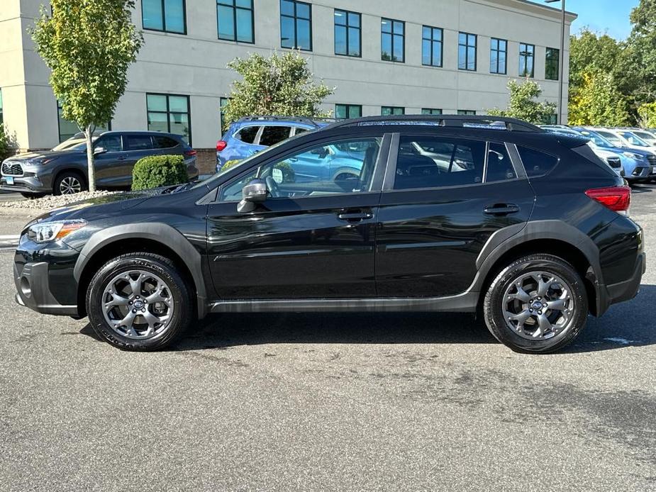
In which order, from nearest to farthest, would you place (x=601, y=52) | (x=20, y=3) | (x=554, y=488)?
(x=554, y=488)
(x=20, y=3)
(x=601, y=52)

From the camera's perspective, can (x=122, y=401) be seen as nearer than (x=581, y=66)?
Yes

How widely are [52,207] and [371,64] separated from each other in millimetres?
22201

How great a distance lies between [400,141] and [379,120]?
0.37m

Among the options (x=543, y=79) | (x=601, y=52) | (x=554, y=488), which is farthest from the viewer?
(x=601, y=52)

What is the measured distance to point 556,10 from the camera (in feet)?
147

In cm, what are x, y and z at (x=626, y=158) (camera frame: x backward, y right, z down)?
(-2131, 914, -268)

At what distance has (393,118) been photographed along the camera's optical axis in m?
5.61

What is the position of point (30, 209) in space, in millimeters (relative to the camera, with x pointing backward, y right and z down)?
(-14852, -6354, -779)

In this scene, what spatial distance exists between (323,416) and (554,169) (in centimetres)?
268

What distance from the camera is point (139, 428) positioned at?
3.87m

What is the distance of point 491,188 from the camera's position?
17.1 feet

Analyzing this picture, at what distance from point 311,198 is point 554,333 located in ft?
6.78

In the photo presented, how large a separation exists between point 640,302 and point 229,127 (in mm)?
10967

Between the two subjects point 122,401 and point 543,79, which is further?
point 543,79

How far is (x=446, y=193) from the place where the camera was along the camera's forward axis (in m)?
5.16

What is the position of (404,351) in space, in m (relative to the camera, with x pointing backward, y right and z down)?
(-5.31, 0.58, 0.80)

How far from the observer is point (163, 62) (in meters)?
26.1

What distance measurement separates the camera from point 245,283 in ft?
16.9

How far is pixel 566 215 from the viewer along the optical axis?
515 centimetres

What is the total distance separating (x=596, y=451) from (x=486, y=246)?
1.87 m

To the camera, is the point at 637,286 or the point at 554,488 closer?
the point at 554,488

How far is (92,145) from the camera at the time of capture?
54.4 ft
